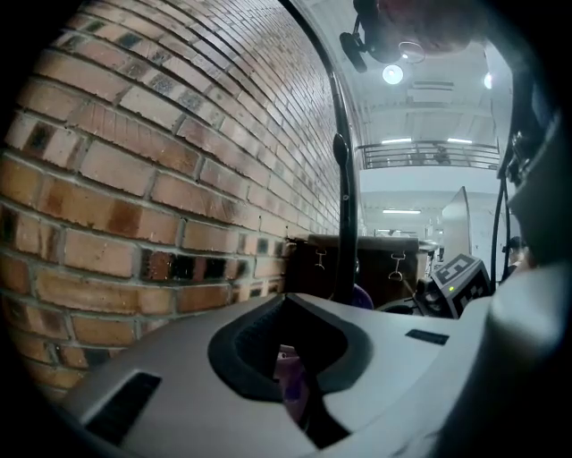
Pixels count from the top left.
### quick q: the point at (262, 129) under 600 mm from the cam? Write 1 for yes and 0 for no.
1

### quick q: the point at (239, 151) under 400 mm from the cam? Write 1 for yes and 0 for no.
1

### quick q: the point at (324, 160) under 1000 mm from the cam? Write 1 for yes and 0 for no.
1

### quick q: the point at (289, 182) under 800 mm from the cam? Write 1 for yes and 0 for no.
1

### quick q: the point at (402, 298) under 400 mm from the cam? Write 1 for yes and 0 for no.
1

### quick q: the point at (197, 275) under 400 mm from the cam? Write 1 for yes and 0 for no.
1

